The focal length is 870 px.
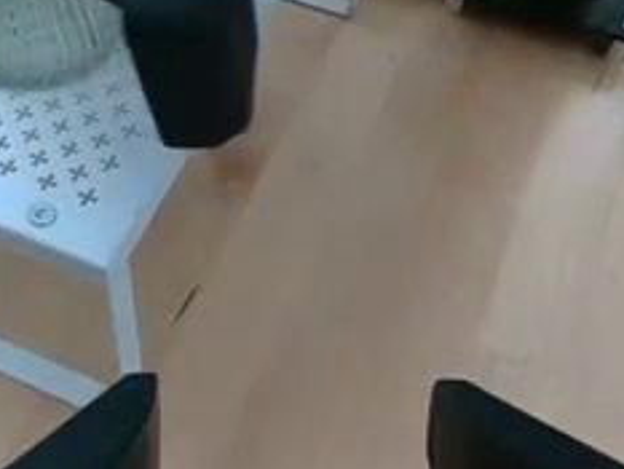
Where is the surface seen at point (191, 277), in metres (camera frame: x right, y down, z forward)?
(-0.064, 0.023, 0.454)

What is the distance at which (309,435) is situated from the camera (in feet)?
1.354

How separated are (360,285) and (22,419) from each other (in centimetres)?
18.4

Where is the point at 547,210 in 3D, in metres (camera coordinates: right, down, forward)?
(0.129, -0.013, 0.499)

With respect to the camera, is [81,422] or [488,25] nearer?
[81,422]

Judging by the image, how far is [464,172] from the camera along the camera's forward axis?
0.508m

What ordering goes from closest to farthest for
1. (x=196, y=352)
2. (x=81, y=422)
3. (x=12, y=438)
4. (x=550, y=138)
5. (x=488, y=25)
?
(x=81, y=422)
(x=12, y=438)
(x=196, y=352)
(x=550, y=138)
(x=488, y=25)

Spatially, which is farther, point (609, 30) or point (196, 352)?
point (609, 30)

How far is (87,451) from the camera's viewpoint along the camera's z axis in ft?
0.260

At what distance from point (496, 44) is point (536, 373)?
227 mm

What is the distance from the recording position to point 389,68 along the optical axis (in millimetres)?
549

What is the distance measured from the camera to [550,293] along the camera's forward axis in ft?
1.538

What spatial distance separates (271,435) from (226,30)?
0.830 feet

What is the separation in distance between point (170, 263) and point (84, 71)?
0.516ft

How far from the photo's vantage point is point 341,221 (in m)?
0.482

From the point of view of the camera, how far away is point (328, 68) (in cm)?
54.5

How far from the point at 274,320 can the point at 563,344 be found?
14.7 cm

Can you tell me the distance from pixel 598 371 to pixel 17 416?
287 mm

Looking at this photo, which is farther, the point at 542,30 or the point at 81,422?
the point at 542,30

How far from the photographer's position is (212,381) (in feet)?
1.387

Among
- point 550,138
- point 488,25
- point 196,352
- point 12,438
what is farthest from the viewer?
point 488,25

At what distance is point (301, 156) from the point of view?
50.5 centimetres

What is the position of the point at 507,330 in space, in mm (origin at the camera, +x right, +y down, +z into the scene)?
(98, 50, 454)
